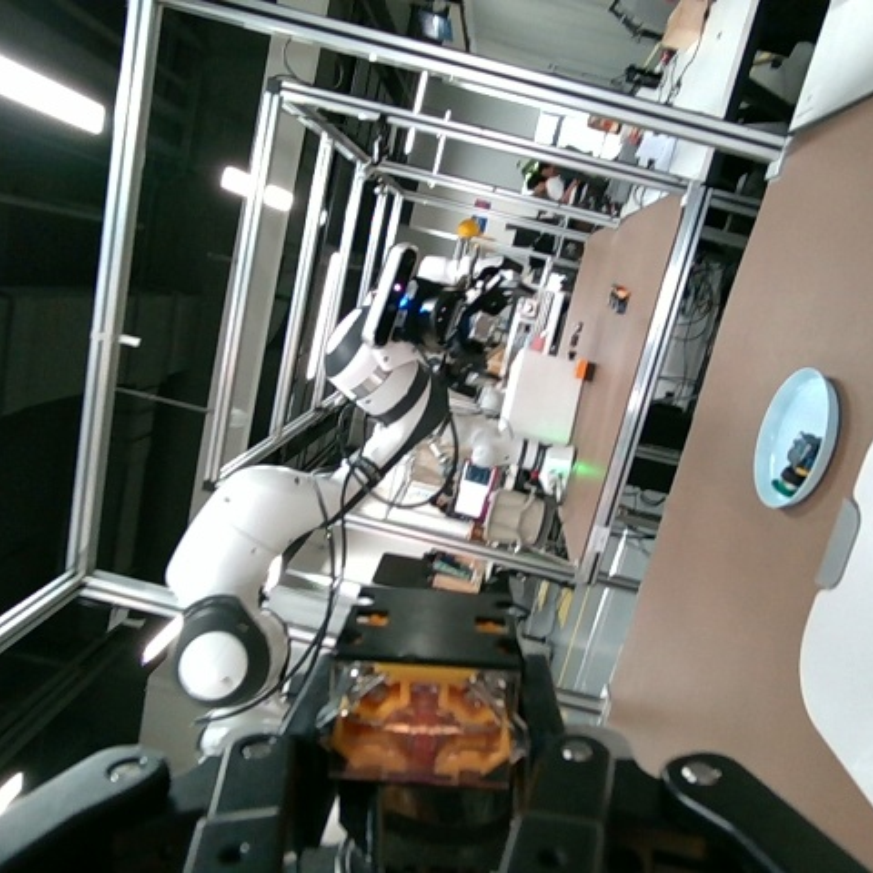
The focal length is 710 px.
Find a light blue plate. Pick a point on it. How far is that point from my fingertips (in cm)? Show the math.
Where the fingertips would meet: pixel (438, 695), depth ≈ 16.4 cm
Light blue plate: pixel (804, 408), depth ≈ 89.8 cm
Ahead = object depth - fingertip depth = 89.8 - 16.4 = 73.4 cm
Right of the fingertips ≈ 42.1 cm
Down from the fingertips ≈ -10.0 cm
Total distance = sqrt(ahead^2 + right^2 + down^2) = sqrt(73.4^2 + 42.1^2 + (-10.0)^2) = 85.2 cm
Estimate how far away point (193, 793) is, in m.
0.111
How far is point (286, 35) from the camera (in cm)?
120.9
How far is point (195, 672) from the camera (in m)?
0.673
